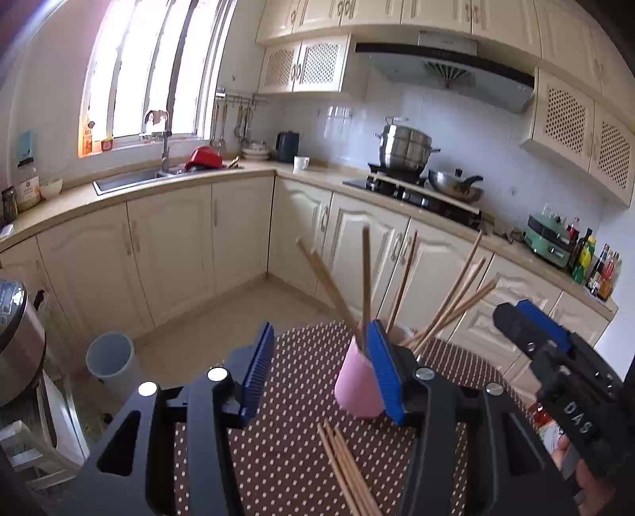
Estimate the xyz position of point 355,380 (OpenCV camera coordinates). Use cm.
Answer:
(3.9, 12.5, 24.3)

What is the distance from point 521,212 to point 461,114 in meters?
0.703

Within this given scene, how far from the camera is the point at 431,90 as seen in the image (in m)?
1.134

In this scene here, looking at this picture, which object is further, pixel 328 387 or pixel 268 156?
pixel 268 156

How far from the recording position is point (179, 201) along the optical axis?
3.011 ft

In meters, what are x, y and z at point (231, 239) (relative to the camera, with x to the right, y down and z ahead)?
(-0.486, -0.147, 1.285)

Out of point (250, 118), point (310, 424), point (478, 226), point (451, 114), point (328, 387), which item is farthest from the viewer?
point (250, 118)

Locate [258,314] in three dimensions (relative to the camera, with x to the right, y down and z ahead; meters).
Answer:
(-0.356, 0.281, 1.375)

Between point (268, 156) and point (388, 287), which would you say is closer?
point (388, 287)

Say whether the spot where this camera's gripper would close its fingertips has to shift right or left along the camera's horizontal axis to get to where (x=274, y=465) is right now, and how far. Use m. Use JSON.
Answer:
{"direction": "left", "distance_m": 0.049}

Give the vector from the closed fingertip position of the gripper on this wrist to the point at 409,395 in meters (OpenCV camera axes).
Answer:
(0.031, 0.009, -0.059)

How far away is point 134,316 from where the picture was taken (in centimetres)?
90.0

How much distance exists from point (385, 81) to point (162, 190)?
1.516 m

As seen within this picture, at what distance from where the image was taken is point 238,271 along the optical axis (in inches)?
56.30

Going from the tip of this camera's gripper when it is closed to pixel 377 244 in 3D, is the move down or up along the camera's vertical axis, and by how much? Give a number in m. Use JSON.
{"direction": "up", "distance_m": 0.137}

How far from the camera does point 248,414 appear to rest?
6.7 cm

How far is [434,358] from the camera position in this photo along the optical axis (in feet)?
1.225

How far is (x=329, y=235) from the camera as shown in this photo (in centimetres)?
128.4

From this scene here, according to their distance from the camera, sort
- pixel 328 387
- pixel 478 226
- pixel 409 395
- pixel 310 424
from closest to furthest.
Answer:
pixel 409 395, pixel 310 424, pixel 328 387, pixel 478 226

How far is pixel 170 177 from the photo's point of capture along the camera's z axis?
0.909m

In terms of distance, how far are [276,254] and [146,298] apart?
0.857m

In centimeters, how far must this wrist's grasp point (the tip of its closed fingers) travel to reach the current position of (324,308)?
137.2

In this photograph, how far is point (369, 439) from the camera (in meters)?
0.242

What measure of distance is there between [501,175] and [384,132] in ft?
2.508

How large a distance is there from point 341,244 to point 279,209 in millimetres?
447

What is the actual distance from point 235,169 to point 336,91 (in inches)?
30.96

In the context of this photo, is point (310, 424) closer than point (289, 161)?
Yes
